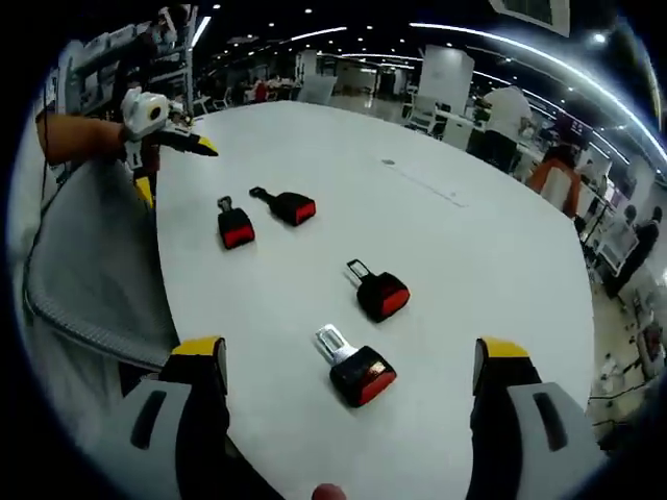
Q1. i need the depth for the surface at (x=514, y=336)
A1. Around 20.1 centimetres

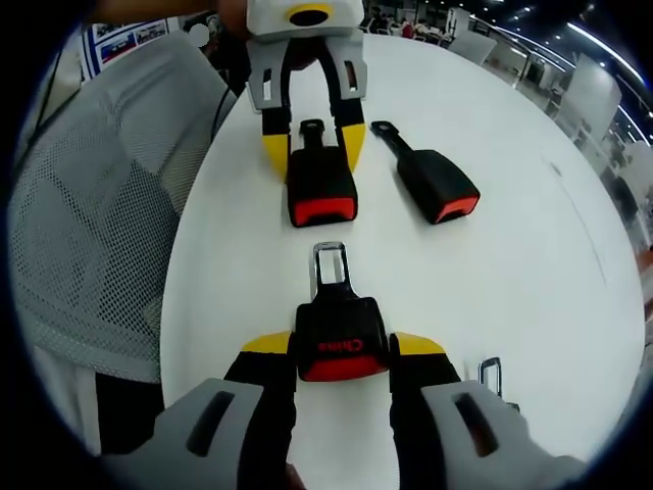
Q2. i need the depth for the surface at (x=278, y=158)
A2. Around 16.4 centimetres

